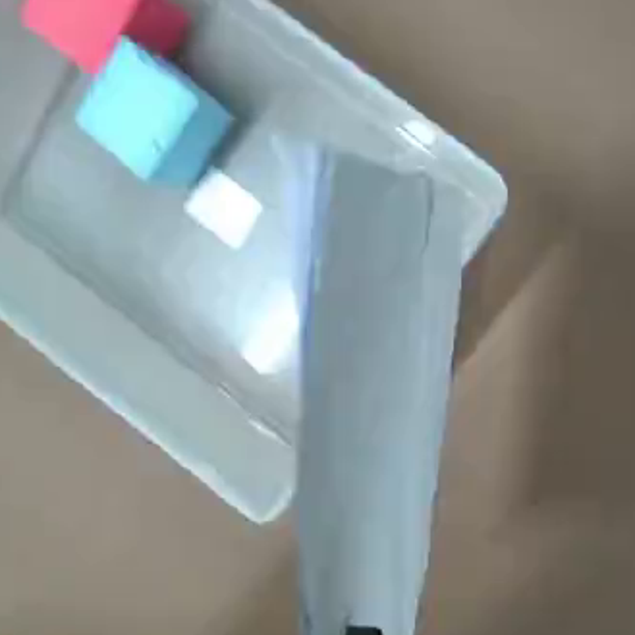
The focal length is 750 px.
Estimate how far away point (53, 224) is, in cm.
54.1
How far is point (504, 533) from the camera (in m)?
0.524
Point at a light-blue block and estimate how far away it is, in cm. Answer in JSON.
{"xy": [145, 112], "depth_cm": 44.8}
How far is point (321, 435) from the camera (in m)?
0.162
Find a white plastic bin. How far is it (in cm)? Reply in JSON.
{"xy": [172, 321], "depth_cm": 53.6}
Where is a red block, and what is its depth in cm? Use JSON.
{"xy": [85, 2], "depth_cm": 43.9}
